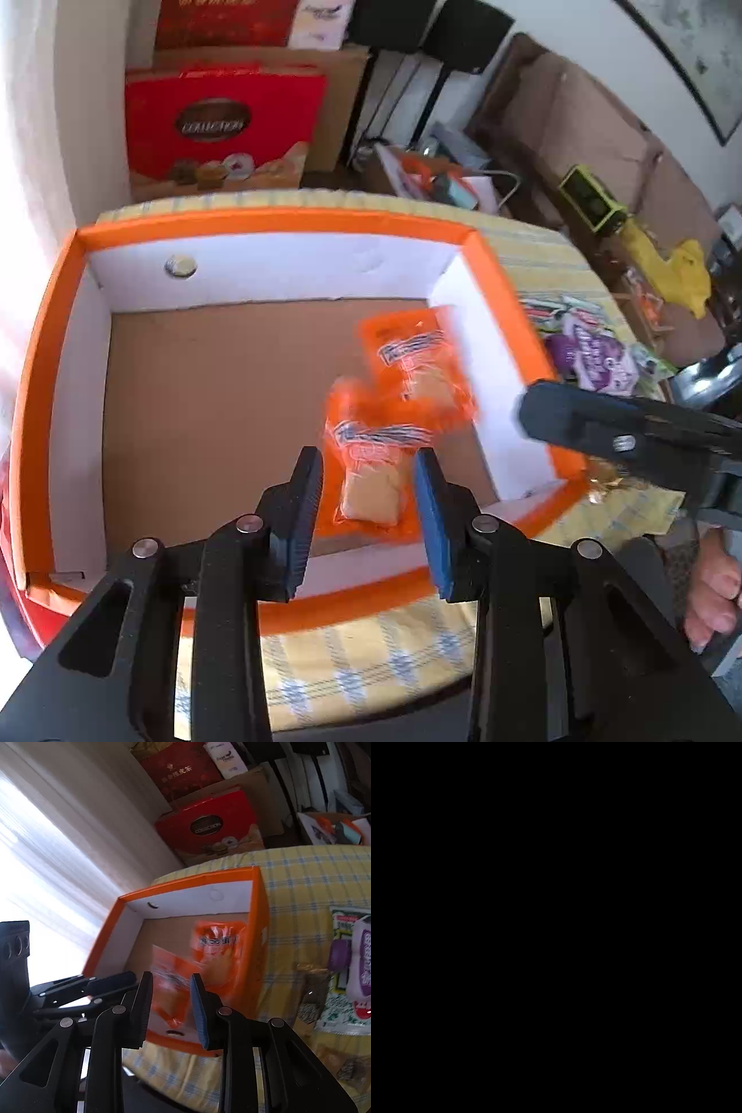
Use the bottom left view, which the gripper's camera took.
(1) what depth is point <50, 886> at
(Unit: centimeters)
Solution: Maybe 32 centimeters.
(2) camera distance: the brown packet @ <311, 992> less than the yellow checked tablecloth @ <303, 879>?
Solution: Yes.
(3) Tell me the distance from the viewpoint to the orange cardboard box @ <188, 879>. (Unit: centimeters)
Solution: Roughly 22 centimeters.
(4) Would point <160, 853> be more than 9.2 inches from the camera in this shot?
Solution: Yes.
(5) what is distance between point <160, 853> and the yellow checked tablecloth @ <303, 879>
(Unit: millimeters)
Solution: 400 millimeters
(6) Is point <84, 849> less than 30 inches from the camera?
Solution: Yes.
